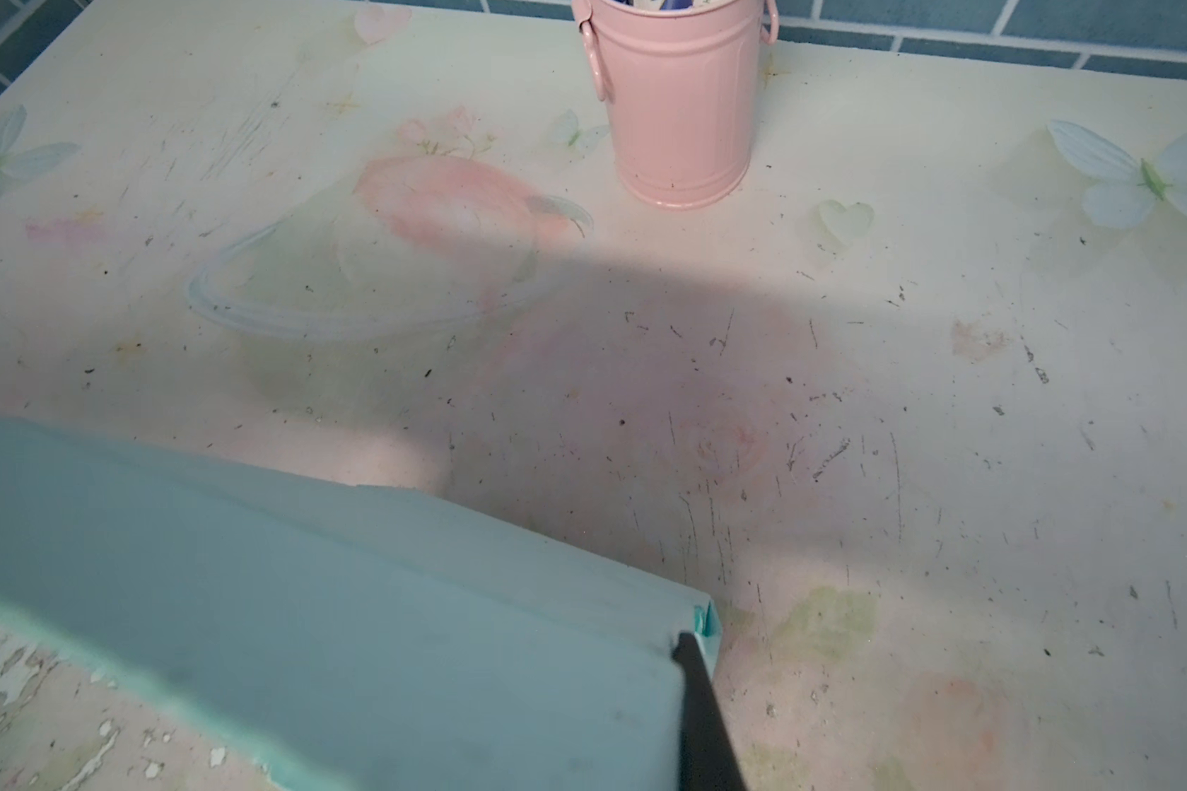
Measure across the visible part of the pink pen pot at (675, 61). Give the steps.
Physical size ≈ 9.1 cm
Edge pixels: (592, 73), (758, 82)
Apparent size = √((758 − 592)² + (82 − 73)²) = 166 px
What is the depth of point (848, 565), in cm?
23.4
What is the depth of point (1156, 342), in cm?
26.5
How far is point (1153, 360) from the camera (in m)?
0.262
